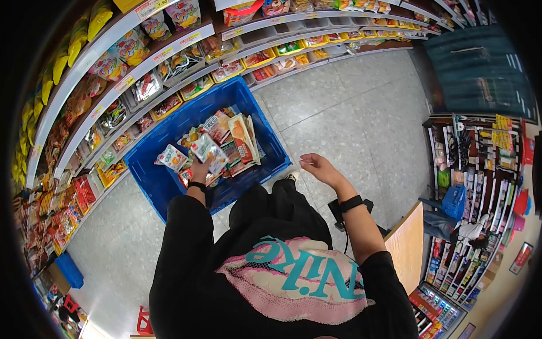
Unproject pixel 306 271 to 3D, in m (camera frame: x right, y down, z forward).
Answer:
(0.055, 0.164, 0.244)

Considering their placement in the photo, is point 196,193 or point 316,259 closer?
point 316,259

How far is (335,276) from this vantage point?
0.235m

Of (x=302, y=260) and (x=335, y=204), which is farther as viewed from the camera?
(x=335, y=204)

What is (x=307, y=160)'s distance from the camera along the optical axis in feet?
1.807

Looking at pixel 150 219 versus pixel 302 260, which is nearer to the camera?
pixel 302 260

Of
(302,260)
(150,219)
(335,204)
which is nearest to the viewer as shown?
(302,260)

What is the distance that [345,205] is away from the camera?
1.415 feet

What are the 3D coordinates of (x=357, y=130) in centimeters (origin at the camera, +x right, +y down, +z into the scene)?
(82.5, -37.9, 150.2)

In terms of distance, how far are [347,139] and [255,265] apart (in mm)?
1515

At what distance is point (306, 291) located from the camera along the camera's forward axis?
0.210 m

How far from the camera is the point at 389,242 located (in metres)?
0.921

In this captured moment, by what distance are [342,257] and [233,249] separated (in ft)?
0.667

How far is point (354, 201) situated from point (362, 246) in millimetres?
120

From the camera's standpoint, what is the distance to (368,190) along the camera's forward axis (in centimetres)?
164.5

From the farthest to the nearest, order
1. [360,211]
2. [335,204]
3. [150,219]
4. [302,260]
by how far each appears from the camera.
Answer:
[150,219] > [335,204] > [360,211] > [302,260]

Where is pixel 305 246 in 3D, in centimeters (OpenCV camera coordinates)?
(6.4, 14.6, 30.7)

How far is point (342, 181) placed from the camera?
43.5 cm

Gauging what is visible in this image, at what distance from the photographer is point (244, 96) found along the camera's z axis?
2.169 feet

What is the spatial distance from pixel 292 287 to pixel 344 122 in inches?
60.24

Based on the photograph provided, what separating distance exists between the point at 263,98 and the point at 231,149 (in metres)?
0.717

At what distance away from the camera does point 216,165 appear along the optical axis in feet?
2.289

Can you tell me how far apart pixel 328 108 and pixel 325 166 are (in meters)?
1.131
